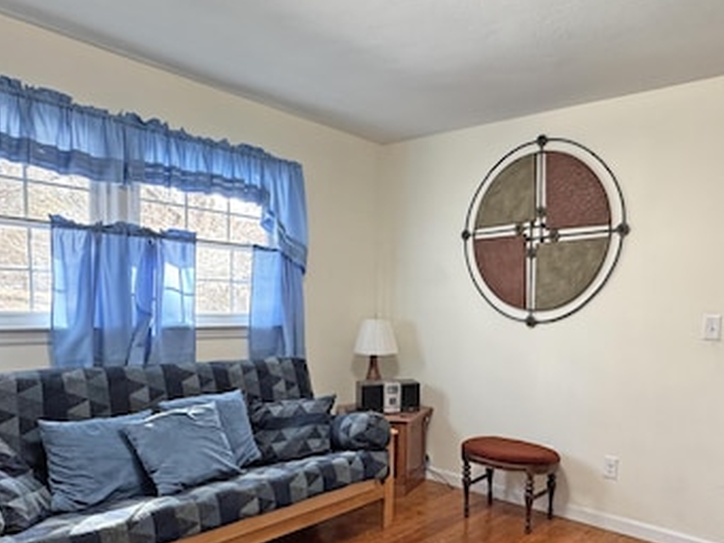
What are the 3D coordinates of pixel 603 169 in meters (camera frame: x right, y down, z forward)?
(1.34, -0.56, 3.04)

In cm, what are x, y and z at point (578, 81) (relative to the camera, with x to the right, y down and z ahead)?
(111, -95, 288)

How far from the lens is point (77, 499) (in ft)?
7.72

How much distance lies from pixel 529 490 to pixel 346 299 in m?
1.86

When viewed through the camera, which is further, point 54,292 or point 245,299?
point 245,299

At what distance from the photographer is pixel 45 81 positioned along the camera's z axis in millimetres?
2949

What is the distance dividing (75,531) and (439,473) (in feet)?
7.81

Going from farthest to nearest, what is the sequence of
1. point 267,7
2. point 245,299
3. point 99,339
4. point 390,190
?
1. point 390,190
2. point 245,299
3. point 99,339
4. point 267,7

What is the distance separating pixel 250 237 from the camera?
3634 millimetres

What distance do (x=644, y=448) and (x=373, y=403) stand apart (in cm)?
174

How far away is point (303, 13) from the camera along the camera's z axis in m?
2.51

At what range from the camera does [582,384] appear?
304 centimetres

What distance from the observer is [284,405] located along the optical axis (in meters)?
3.17

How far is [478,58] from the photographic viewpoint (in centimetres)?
274

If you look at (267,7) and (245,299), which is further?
(245,299)

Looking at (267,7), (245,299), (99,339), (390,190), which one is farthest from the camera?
(390,190)

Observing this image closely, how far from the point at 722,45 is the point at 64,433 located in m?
3.17

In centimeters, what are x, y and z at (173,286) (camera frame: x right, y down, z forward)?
(-95, 11, 325)

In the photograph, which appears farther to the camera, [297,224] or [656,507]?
[297,224]

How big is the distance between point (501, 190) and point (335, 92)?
1104mm

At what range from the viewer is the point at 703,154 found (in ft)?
8.70

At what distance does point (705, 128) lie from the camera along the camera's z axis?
266cm

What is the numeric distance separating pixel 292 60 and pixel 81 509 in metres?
2.16
